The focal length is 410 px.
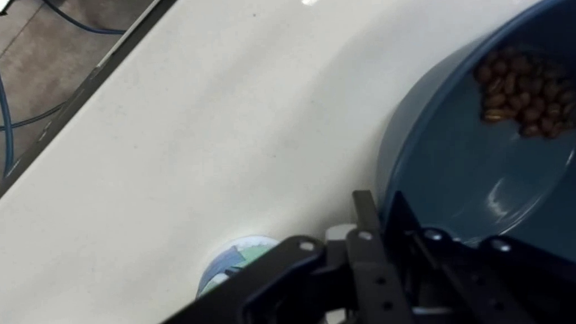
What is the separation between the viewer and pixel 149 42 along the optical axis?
185 millimetres

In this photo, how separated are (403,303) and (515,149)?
17.2cm

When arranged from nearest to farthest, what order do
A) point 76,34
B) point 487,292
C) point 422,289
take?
point 487,292 → point 422,289 → point 76,34

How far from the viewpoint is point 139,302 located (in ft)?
0.804

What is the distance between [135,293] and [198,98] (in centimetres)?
12.4

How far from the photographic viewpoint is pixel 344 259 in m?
0.122

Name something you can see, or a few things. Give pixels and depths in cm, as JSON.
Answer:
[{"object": "blue bowl", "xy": [465, 168], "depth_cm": 22.8}]

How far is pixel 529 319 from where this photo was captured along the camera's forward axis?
0.267ft

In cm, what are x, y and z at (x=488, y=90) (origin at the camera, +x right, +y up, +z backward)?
(10.2, 3.7, -20.5)

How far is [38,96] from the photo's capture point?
1039 millimetres

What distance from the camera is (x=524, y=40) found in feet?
0.623

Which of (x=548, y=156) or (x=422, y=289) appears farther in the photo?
(x=548, y=156)

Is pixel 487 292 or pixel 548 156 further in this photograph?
pixel 548 156

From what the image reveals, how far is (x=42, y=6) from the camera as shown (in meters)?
0.955

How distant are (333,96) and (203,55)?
6.6cm

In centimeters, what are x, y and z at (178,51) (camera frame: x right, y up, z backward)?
(-4.9, 5.0, -18.8)

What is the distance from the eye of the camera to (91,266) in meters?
0.230

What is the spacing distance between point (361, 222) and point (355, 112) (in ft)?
0.291
